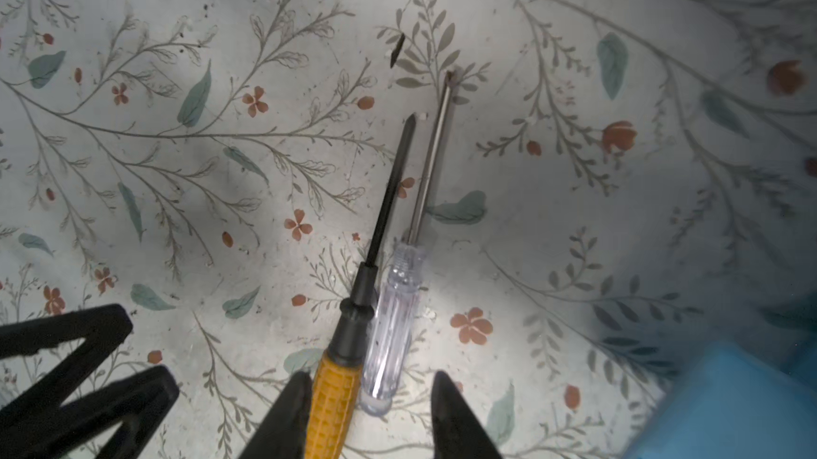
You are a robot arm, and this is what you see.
Question: is it lined up with the screwdriver at (335, 388) within 0.7 inches or not
Answer: nope

